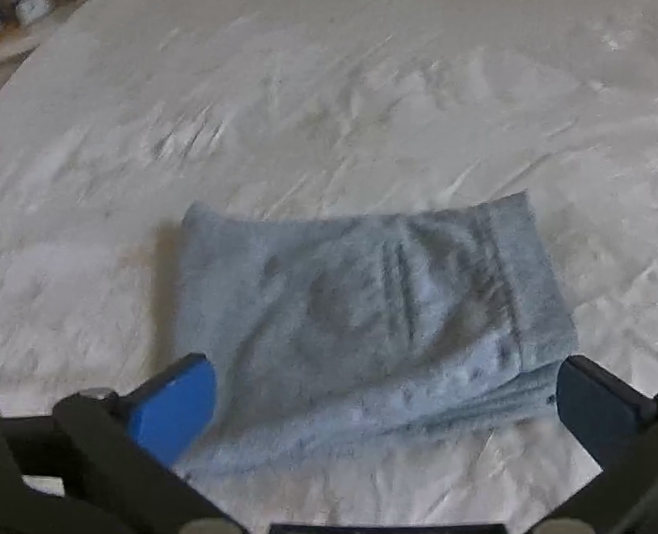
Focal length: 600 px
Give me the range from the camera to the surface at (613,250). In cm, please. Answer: 43.8 cm
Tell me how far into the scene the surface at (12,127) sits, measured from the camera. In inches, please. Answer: 36.4 in
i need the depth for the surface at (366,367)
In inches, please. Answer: 16.9 in
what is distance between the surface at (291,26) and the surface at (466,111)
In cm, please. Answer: 41.9 cm
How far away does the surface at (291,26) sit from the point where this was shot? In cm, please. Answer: 91.3 cm
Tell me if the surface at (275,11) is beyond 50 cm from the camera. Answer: yes
